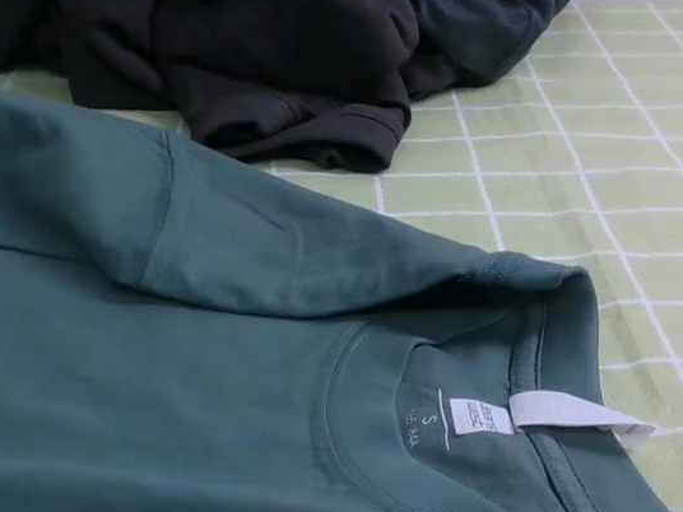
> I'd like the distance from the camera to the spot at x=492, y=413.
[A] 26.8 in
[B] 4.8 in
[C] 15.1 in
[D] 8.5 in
[C] 15.1 in
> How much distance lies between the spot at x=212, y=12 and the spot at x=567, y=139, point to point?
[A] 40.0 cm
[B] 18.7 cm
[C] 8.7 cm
[B] 18.7 cm
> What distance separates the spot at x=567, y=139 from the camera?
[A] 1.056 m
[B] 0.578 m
[B] 0.578 m
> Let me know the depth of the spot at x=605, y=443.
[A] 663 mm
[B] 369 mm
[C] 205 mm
[B] 369 mm
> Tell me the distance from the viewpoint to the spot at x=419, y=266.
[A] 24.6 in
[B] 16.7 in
[B] 16.7 in
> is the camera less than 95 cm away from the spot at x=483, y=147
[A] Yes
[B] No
[A] Yes
